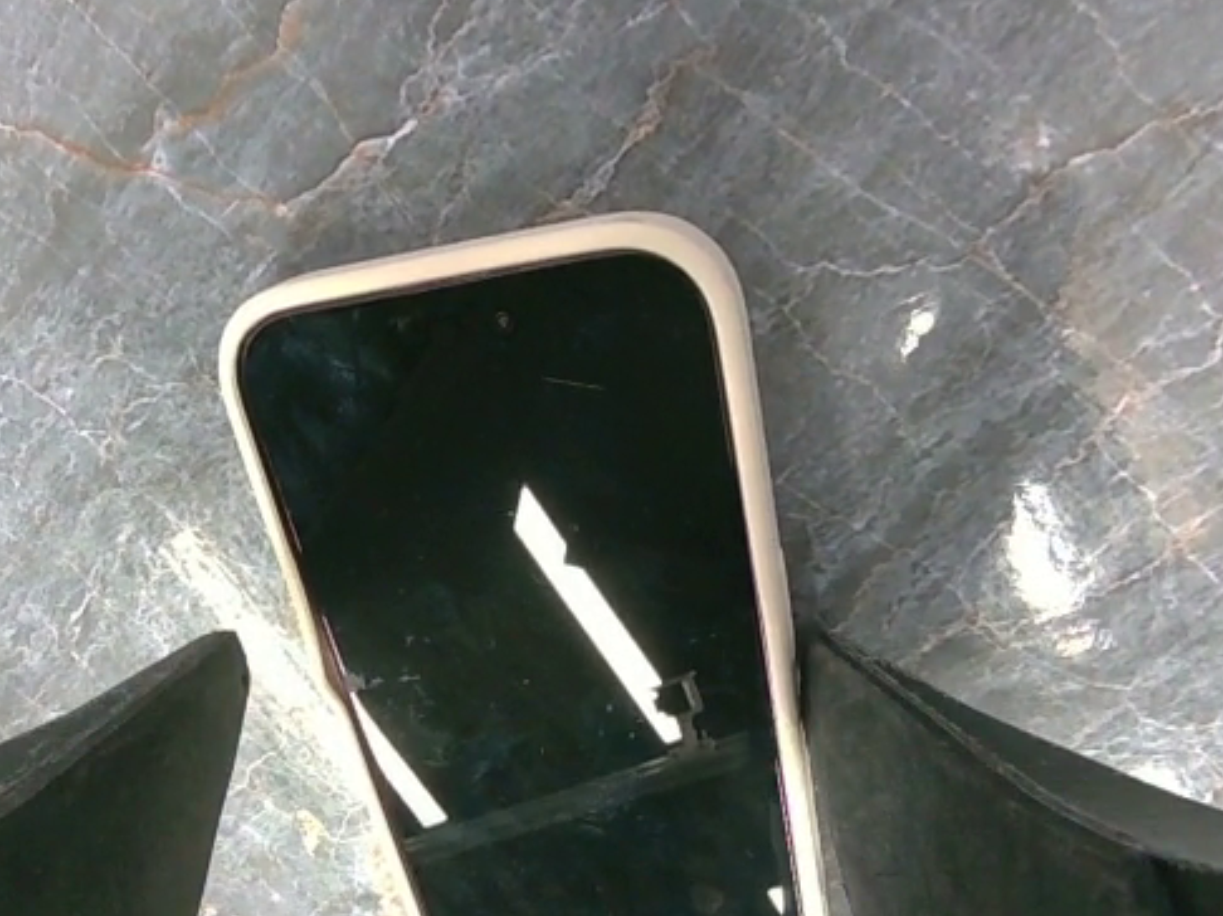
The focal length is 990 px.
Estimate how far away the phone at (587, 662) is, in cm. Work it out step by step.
Actual size: about 7.6 cm
Opposite edges: (335, 708), (793, 625)
Size in the image = sqrt((793 - 335)^2 + (708 - 625)^2) = 465 px
Depth = focal length * actual size / size in the image = 990 * 7.6 / 465 = 16.2 cm
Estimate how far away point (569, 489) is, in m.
0.136
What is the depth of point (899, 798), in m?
0.110
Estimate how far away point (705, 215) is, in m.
0.128
